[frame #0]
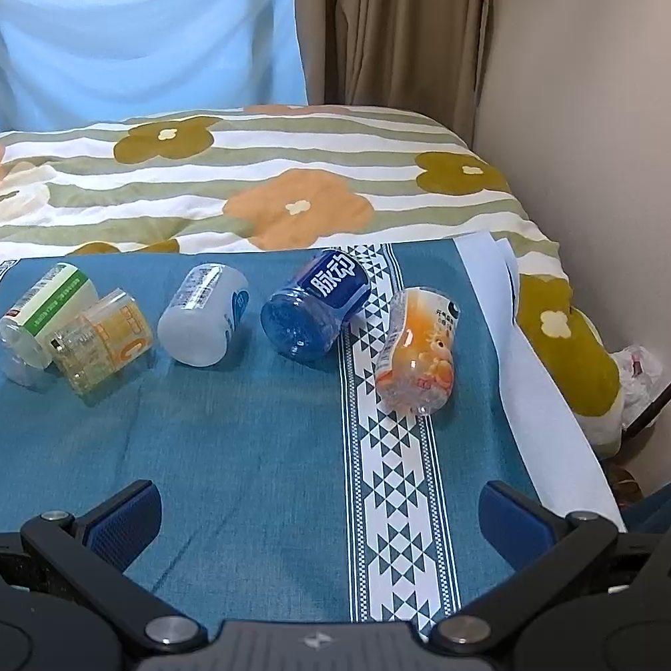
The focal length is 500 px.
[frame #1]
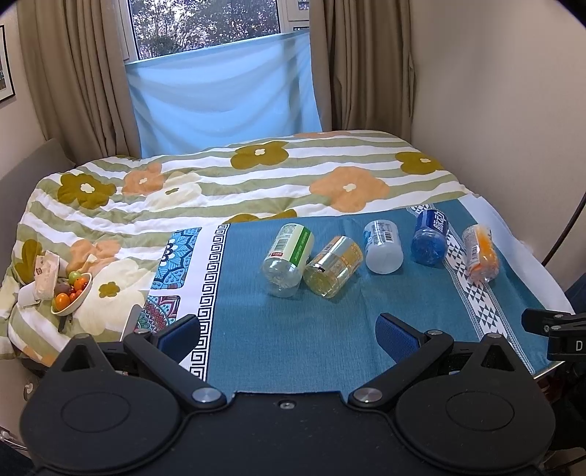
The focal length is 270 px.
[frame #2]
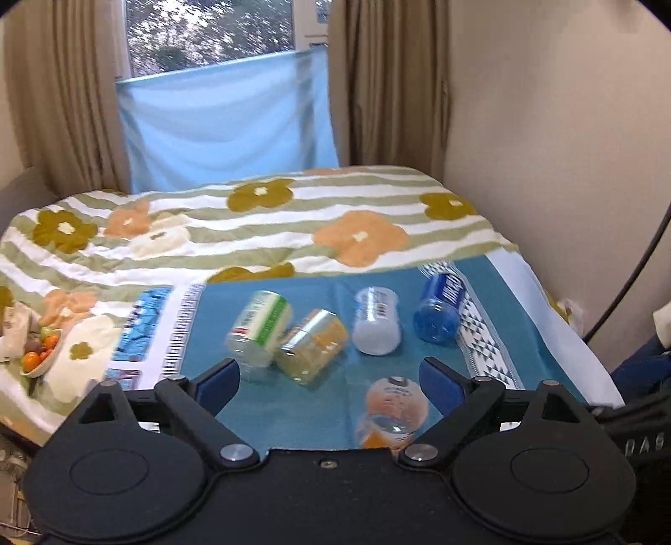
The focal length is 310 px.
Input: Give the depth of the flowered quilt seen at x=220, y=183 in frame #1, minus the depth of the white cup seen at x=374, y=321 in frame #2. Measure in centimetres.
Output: 67.5 centimetres
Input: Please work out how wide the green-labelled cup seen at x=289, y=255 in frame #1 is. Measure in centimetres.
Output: 5.8 centimetres
